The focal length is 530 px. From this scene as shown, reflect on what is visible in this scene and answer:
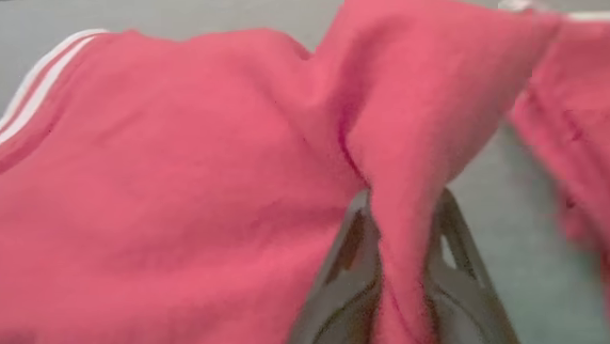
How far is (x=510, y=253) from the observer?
184 millimetres

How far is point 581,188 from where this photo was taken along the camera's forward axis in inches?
5.95

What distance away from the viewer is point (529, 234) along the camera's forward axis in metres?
0.19

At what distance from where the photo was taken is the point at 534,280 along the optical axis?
0.18 metres

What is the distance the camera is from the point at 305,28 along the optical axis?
1.019ft

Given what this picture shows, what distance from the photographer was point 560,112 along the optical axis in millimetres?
168
